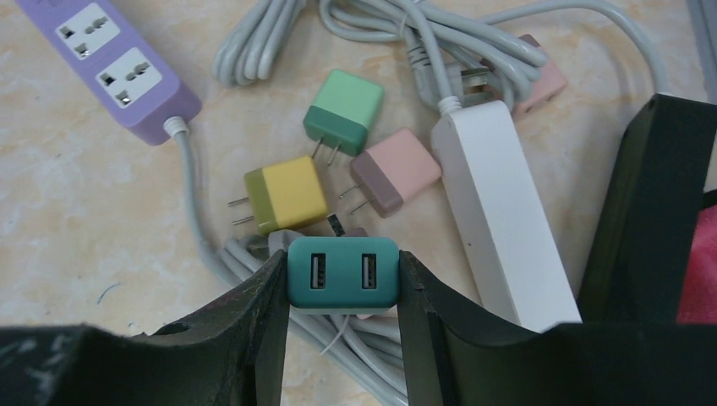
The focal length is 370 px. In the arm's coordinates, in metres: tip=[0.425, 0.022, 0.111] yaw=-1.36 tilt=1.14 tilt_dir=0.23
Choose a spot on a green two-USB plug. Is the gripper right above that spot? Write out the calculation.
Green two-USB plug: pixel (342, 268)
Where the gripper would land: (349, 255)
Error right in the image ~ 0.000 m
Error up in the image ~ -0.007 m
Image right, in the arm's axes = (cos(yaw), sin(yaw)) = (cos(-1.36), sin(-1.36)) = (0.209, -0.978)
Image up, in the arm's axes = (-sin(yaw), cos(yaw)) = (0.978, 0.209)
Move = error right * image right + error up * image up = 0.000 * (0.209, -0.978) + (-0.007) * (0.978, 0.209) = (-0.007, -0.001) m
New position = tip + move = (0.425, 0.022) + (-0.007, -0.001) = (0.418, 0.021) m
Distance to move = sqrt((-0.007)**2 + (-0.001)**2) = 0.007 m
Lined up (within 0.02 m)? 0.007 < 0.02, so yes
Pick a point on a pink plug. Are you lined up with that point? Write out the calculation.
Pink plug: pixel (394, 168)
Where the gripper would land: (349, 255)
Error right in the image ~ 0.024 m
Error up in the image ~ 0.062 m
Image right, in the arm's axes = (cos(yaw), sin(yaw)) = (cos(-1.36), sin(-1.36)) = (0.209, -0.978)
Image up, in the arm's axes = (-sin(yaw), cos(yaw)) = (0.978, 0.209)
Move = error right * image right + error up * image up = 0.024 * (0.209, -0.978) + 0.062 * (0.978, 0.209) = (0.066, -0.011) m
New position = tip + move = (0.425, 0.022) + (0.066, -0.011) = (0.491, 0.011) m
Distance to move = sqrt(0.066**2 + (-0.011)**2) = 0.067 m
Lined up (within 0.02 m)? 0.067 >= 0.02, so no
